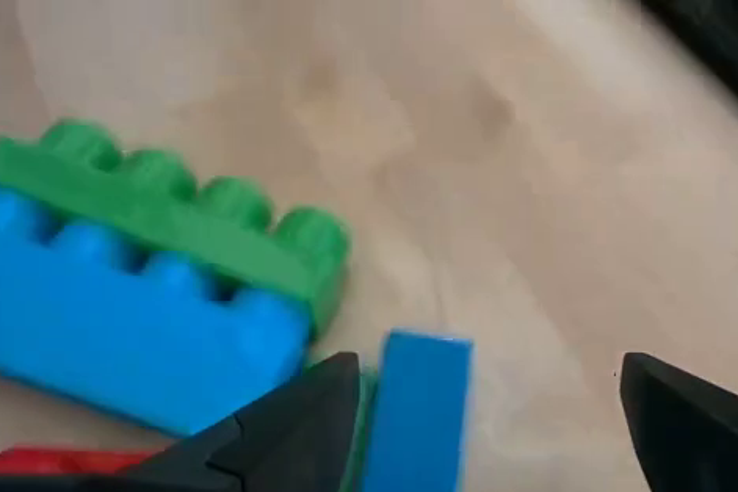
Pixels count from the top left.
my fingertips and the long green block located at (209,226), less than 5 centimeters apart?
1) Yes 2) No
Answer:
2
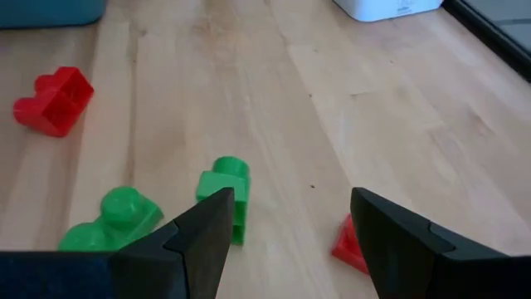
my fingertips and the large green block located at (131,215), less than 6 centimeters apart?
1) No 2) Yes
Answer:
1
